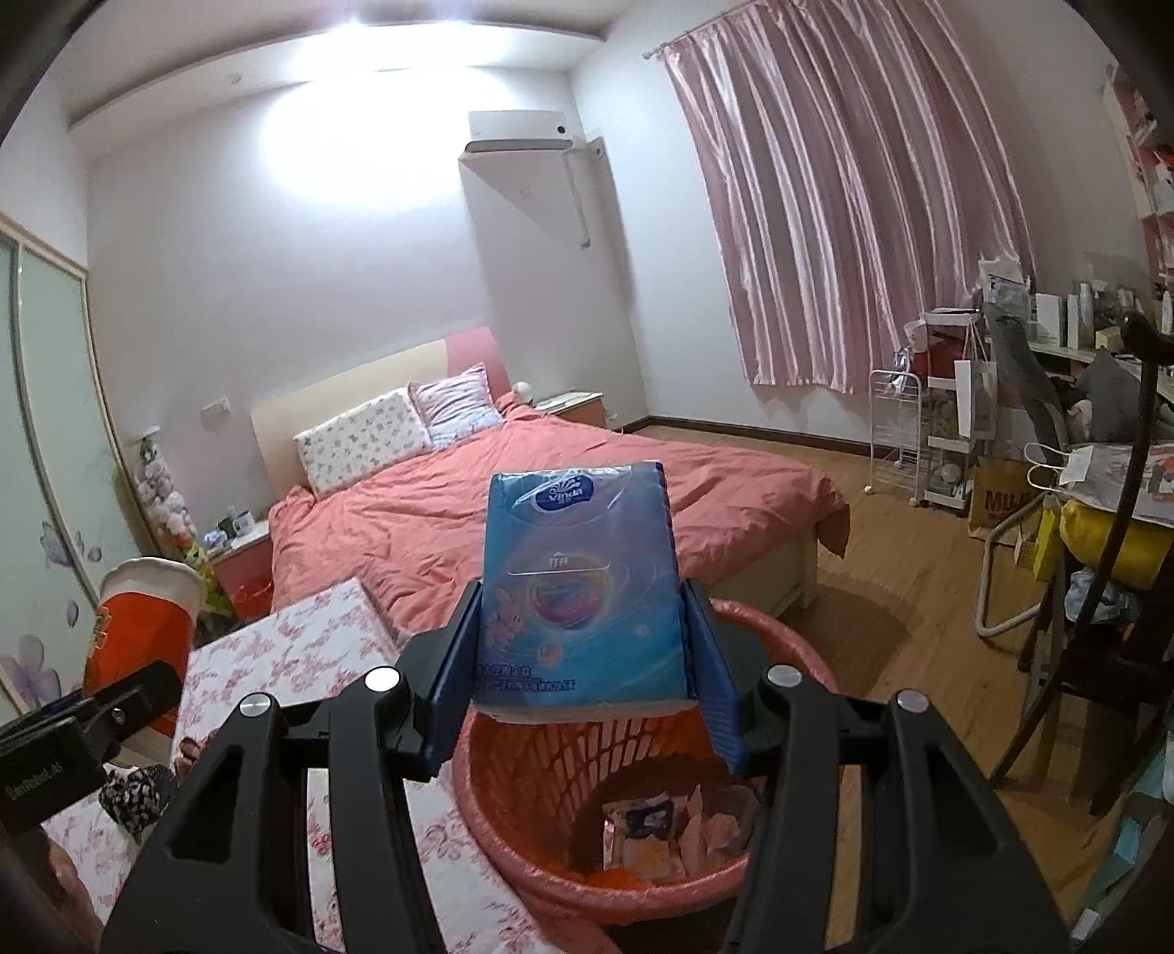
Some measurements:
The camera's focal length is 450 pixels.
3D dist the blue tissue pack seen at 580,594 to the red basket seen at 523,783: 31.9cm
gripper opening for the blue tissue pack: 4.7cm
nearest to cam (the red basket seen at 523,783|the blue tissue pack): the blue tissue pack
